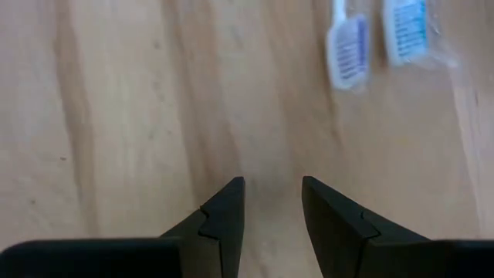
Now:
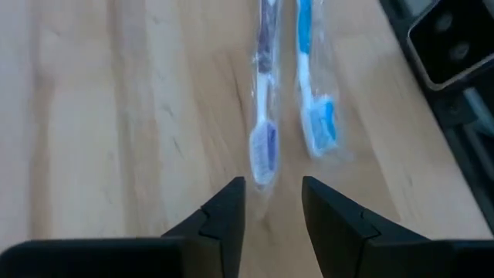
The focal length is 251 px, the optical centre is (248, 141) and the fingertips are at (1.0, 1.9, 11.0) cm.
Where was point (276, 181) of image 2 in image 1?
[363, 86]
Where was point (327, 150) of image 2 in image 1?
[410, 58]
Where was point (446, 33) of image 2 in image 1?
out of view
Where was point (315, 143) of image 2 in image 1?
[397, 49]
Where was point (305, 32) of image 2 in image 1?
out of view
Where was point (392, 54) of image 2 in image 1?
out of view
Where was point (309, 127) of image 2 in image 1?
[392, 29]
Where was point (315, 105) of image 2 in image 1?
[403, 3]
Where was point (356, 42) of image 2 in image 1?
out of view
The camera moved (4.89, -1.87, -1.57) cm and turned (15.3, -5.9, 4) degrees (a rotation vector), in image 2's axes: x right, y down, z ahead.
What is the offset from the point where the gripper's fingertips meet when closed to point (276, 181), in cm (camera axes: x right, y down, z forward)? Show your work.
In image 1: (363, 86)
Lens distortion: small
Without the rotation = (363, 86) rotated by (-15.3, 5.9, -4) degrees = (390, 144)
Shift in x = 390 - 276 = 114 px
Pixels from centre = 390 - 248 = 142 px
Depth = (focal length · move right - pixels from centre · move ahead) / shift = (251 · 4.89 - 142 · (-1.57)) / 114 = (1227.39 - (-222.94)) / 114 = 1450.33 / 114 = 12.7 cm
Right of the camera = (x - centre x) · depth / focal length = (276 - 248) · 12.7 / 251 = 1.4 cm
Down from the camera = (y - centre y) · depth / focal length = (181 - 141) · 12.7 / 251 = 2.0 cm
Offset = (right, down, depth) - fingertips = (1.4, 2.0, 12.7) - (1.0, 1.9, 11.0) = (0.4, 0.1, 1.7) cm
Between the fingers? no
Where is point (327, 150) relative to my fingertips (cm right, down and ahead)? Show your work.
In image 1: (410, 58)
Lens distortion: small
Without the rotation = (410, 58) rotated by (-15.3, 5.9, -4) degrees = (434, 113)
Shift in x = 434 - 327 = 107 px
Pixels from centre = 434 - 248 = 186 px
Depth = (focal length · move right - pixels from centre · move ahead) / shift = (251 · 4.89 - 186 · (-1.57)) / 107 = (1227.39 - (-292.02)) / 107 = 1519.41 / 107 = 14.2 cm
Right of the camera = (x - centre x) · depth / focal length = (327 - 248) · 14.2 / 251 = 4.5 cm
Down from the camera = (y - centre y) · depth / focal length = (150 - 141) · 14.2 / 251 = 0.5 cm
Offset = (right, down, depth) - fingertips = (4.5, 0.5, 14.2) - (1.0, 1.9, 11.0) = (3.5, -1.4, 3.2) cm
Between the fingers? no
